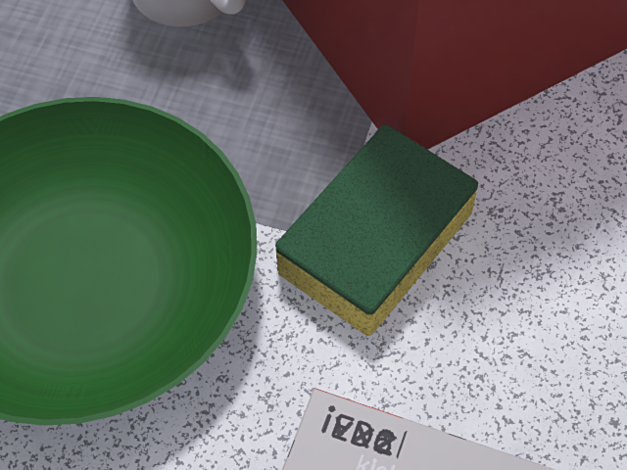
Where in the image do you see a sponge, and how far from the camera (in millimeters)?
(375, 228), 607 millimeters

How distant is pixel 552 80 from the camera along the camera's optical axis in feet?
2.247

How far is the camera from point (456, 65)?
610 mm

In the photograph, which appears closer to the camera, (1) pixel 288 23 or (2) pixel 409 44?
(2) pixel 409 44

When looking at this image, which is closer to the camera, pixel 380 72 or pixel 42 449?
pixel 42 449

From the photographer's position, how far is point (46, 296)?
0.622 metres

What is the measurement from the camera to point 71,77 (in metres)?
0.698

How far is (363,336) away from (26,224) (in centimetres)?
19.8

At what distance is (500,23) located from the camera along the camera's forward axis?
0.600 meters

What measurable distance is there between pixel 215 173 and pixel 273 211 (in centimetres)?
4.4

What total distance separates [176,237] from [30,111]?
0.351 feet

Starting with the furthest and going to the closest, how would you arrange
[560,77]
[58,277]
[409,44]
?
[560,77]
[58,277]
[409,44]

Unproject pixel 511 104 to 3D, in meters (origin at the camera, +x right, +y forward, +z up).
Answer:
(0.117, 0.681, 0.077)

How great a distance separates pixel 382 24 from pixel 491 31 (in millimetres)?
57

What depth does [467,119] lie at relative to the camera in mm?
667

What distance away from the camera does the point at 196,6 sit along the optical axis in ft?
2.305

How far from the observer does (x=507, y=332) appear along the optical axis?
61.3 cm

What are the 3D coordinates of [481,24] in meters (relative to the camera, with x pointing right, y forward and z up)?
(0.086, 0.591, 0.108)
